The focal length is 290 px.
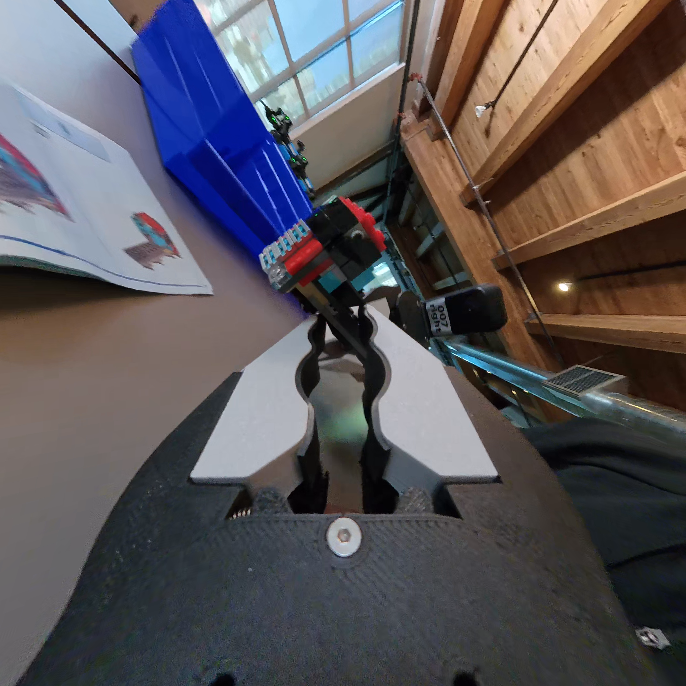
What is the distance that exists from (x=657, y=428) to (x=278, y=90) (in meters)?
5.00

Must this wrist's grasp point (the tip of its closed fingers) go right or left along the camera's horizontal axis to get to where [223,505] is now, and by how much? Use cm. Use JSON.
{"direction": "left", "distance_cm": 2.5}

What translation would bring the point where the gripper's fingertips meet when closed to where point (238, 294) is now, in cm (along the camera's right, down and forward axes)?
(-11.0, -3.4, 14.8)

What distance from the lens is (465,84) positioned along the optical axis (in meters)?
3.74

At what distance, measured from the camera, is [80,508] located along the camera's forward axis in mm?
93

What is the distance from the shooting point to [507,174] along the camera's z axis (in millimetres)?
3956

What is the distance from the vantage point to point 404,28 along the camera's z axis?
3318mm

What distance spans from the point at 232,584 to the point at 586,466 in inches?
16.48

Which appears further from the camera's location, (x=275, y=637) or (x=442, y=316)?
(x=442, y=316)

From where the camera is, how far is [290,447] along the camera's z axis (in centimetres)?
7.0

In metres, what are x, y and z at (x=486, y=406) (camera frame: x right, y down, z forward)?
(0.040, 0.018, 0.081)

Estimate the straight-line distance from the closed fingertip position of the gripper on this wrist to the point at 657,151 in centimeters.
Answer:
354.1

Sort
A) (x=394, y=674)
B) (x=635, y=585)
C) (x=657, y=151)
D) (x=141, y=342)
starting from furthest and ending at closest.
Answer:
(x=657, y=151)
(x=635, y=585)
(x=141, y=342)
(x=394, y=674)

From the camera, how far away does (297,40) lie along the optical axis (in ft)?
9.46

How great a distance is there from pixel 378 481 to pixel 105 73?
493 millimetres

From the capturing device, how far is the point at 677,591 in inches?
8.31

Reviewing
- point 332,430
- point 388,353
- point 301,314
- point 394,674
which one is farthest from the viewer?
point 301,314

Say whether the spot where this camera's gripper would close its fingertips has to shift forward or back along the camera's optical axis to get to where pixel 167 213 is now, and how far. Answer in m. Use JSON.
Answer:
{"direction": "forward", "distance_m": 0.093}

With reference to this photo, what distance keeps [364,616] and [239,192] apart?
1.199 feet

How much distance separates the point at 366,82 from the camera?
382.2 cm

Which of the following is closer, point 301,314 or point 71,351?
point 71,351

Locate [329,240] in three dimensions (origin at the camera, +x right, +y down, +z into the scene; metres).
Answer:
(-0.005, -0.039, 0.109)

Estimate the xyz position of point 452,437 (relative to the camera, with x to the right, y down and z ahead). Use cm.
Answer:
(2.7, 2.4, 7.2)

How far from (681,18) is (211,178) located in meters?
3.25

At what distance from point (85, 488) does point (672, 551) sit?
1.301 feet

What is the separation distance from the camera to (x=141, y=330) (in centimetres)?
15.5

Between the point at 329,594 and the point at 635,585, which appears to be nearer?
the point at 329,594
